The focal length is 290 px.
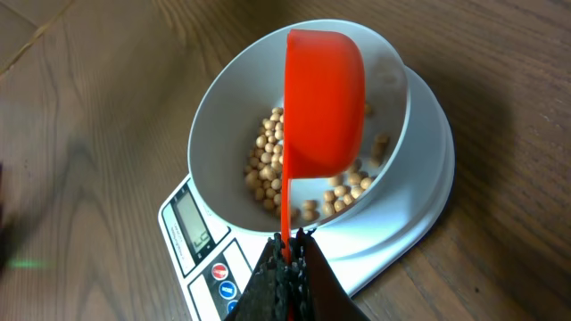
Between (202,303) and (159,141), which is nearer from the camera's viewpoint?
(202,303)

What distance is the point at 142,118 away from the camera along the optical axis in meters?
0.358

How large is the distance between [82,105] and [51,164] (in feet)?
0.326

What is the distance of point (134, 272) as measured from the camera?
264 millimetres

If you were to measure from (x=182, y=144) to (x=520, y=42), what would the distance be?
0.962 feet

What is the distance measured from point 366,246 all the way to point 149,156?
0.261 meters

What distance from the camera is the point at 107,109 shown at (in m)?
0.408

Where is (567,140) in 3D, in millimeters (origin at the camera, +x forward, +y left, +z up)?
(159, -158, 10)

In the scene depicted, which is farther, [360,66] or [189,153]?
[189,153]

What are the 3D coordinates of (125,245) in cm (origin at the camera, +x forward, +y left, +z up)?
(28.3, 15.5, -8.5)

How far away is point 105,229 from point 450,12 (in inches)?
14.97

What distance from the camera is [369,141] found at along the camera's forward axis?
0.163 metres

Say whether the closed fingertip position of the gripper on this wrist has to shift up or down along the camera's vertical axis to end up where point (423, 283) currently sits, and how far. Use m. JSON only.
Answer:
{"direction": "down", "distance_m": 0.036}

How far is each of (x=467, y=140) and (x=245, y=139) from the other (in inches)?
5.62

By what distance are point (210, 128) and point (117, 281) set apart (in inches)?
7.71

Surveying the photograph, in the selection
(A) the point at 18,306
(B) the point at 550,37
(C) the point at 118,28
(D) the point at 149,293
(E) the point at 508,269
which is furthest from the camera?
(C) the point at 118,28

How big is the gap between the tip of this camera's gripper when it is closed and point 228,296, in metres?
0.119

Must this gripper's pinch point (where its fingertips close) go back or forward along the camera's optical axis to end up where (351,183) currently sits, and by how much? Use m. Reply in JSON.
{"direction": "forward", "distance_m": 0.063}

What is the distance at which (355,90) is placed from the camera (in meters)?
0.101

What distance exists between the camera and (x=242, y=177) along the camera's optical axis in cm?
18.5

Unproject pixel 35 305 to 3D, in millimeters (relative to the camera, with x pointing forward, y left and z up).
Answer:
(310, 267, -158)

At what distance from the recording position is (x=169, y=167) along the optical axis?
0.299 metres

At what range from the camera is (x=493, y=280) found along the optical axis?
0.150 metres

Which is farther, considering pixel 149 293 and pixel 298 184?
pixel 149 293

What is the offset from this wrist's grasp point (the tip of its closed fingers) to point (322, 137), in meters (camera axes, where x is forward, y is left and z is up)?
(0.006, -0.014, 0.042)

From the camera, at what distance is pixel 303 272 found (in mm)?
71

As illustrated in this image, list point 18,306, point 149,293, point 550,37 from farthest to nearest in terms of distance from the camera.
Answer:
point 18,306 > point 149,293 > point 550,37
